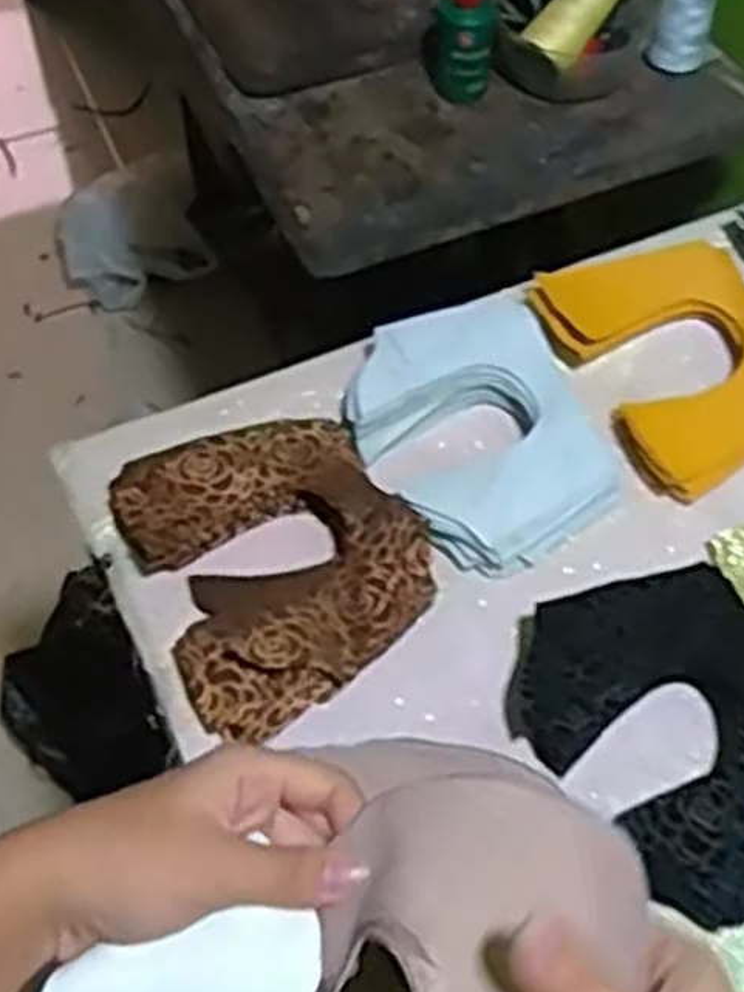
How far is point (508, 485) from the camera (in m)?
0.646
